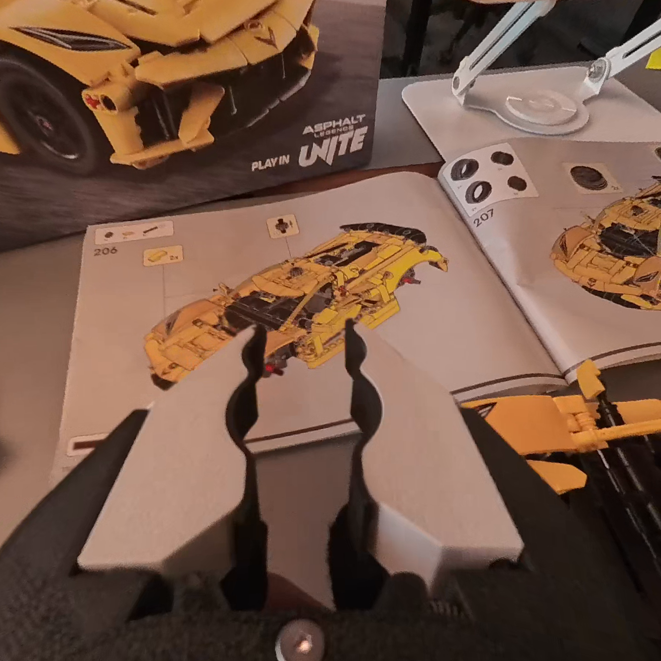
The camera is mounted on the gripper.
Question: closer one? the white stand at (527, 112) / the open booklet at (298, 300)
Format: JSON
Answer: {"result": "open booklet"}

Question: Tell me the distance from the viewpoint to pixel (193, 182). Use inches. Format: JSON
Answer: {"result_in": 11.7}

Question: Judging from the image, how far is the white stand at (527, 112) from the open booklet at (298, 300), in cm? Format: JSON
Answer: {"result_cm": 30.0}

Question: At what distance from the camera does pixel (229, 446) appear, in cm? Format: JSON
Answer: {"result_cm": 8.0}

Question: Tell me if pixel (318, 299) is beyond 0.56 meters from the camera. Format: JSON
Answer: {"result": false}

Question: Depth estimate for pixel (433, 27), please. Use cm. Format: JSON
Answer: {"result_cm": 224.5}

